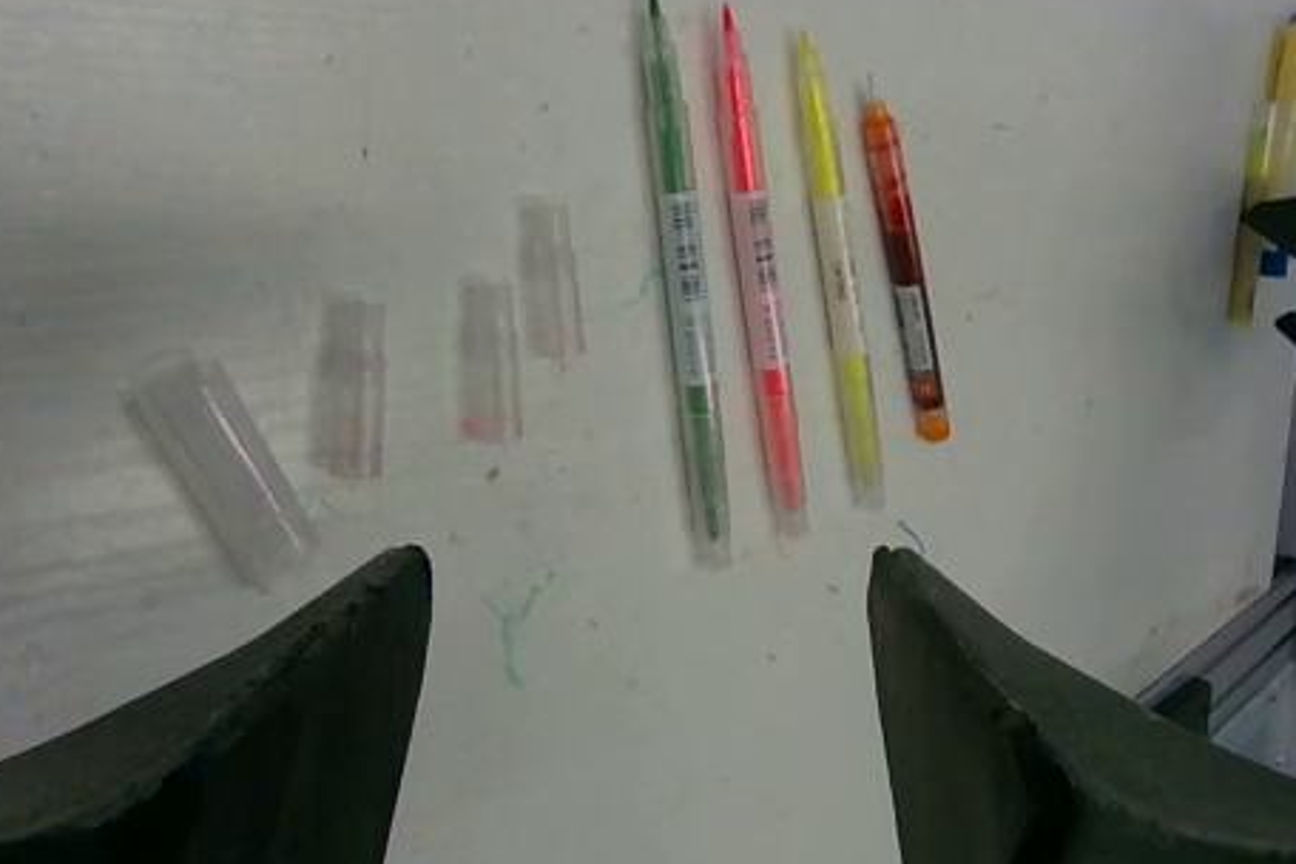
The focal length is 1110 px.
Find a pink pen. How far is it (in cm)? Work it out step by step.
Location: (748, 203)
Endpoints: (723, 10), (792, 534)
Apparent size = sqrt((792 - 723)^2 + (534 - 10)^2) = 529 px
Actual size: about 14.6 cm
Distance from the camera = focal length * actual size / apparent size = 1110 * 14.6 / 529 = 30.6 cm
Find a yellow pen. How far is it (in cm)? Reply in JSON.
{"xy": [811, 89], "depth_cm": 29.5}
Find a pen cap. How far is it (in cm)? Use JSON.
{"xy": [186, 407], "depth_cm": 19.1}
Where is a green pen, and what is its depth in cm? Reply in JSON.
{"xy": [666, 115], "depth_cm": 25.7}
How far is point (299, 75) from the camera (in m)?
0.20
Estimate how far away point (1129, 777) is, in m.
0.08
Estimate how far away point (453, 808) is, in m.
0.25
